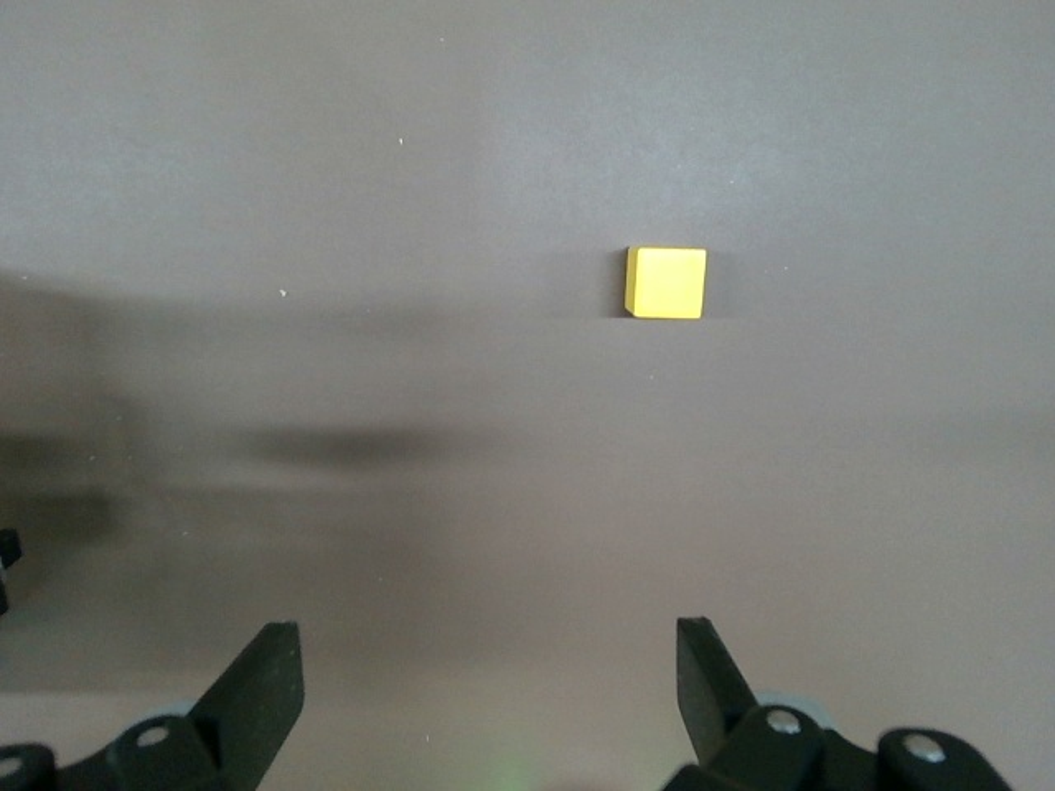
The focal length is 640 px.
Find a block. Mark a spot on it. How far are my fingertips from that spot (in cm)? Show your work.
Where the fingertips would meet: at (489, 630), depth ≈ 16.4 cm
Block: at (668, 280), depth ≈ 46.3 cm
Forward = object depth − fingertip depth = 46.3 − 16.4 = 29.9 cm
Right of the fingertips ≈ 11.0 cm
Down from the fingertips ≈ -14.5 cm
Straight-line distance = √(forward² + right² + down²) = √(29.9² + 11.0² + (-14.5)²) = 35.0 cm
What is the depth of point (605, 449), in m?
0.544
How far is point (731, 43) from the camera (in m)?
0.464
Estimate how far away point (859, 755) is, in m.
0.103
